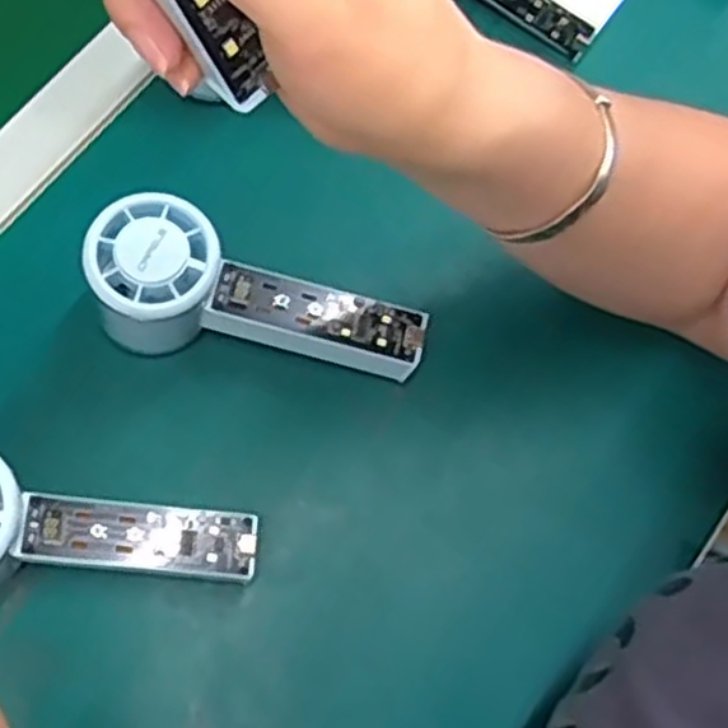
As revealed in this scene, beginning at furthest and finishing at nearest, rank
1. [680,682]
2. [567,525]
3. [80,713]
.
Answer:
1. [567,525]
2. [80,713]
3. [680,682]

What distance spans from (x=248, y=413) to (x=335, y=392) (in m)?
0.04

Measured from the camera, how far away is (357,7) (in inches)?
7.59

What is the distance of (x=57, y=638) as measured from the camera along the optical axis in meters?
0.37

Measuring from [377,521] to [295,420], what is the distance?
0.06 meters

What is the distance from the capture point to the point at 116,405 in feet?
1.27

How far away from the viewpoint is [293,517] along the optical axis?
0.39 metres

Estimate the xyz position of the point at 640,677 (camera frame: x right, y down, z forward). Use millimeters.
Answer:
(82, 96, 291)

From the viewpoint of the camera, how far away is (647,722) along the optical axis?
0.28 metres

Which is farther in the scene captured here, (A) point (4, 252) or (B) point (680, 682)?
(A) point (4, 252)

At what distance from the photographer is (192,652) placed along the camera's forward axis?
37.7 cm

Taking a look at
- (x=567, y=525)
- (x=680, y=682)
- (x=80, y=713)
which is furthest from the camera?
(x=567, y=525)

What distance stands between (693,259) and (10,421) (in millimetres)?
284

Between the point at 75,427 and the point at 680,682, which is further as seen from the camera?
the point at 75,427

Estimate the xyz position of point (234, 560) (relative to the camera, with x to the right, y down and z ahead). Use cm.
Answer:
(-5.3, 8.0, 35.9)

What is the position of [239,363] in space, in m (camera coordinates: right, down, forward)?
(-0.058, 0.000, 0.407)

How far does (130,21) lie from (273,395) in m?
0.21

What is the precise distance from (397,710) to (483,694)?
36 millimetres

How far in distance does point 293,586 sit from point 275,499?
0.123 ft

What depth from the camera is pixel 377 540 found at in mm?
396

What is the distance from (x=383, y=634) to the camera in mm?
388

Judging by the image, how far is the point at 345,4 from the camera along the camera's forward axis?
0.19 meters

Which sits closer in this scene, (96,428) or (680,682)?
(680,682)
